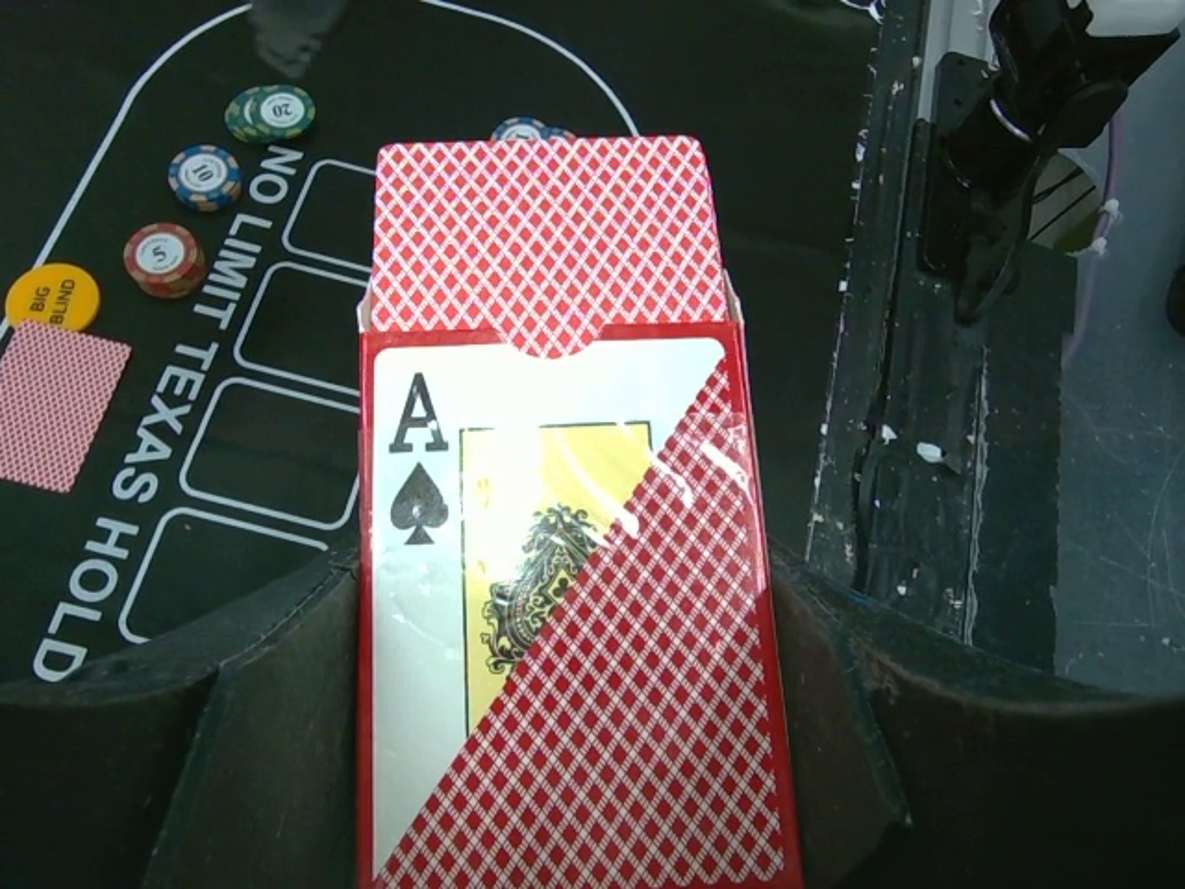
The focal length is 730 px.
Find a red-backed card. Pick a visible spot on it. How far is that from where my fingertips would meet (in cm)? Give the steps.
Where the fingertips would meet: pixel (569, 539), depth: about 14.9 cm
Red-backed card: pixel (574, 726), depth: about 10.3 cm
Ahead = object depth - fingertip depth = 10.3 - 14.9 = -4.6 cm
Right of the fingertips: about 0.1 cm
Down from the fingertips: about 2.1 cm
Straight-line distance = sqrt(ahead^2 + right^2 + down^2) = sqrt((-4.6)^2 + 0.1^2 + 2.1^2) = 5.1 cm
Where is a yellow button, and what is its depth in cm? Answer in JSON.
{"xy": [60, 291], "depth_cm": 41.3}
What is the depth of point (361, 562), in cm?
11.2
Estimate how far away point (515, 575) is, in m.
0.112
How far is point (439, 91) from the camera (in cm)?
49.0
